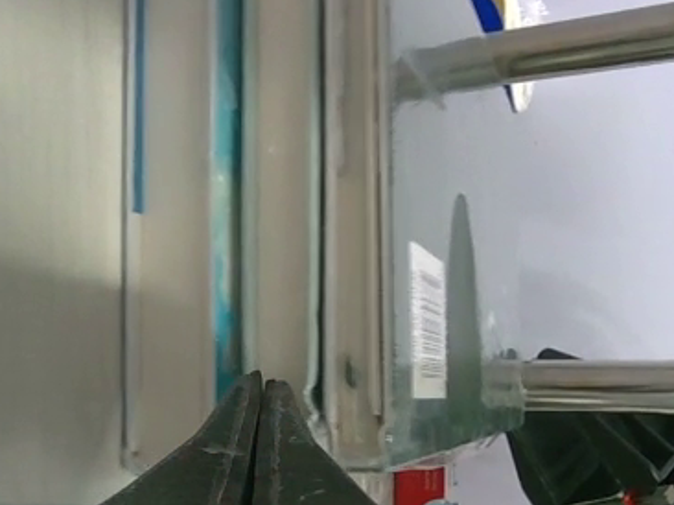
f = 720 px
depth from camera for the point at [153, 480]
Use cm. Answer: The point at [153, 480] sits about 8.7 cm away.
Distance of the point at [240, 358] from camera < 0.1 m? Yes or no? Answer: No
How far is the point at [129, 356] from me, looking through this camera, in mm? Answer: Roughly 163 mm.
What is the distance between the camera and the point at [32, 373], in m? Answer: Close to 0.136 m.
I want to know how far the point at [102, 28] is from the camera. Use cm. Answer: It's 16.3 cm away.
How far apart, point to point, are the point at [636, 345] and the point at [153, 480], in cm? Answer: Looks like 60.3 cm.
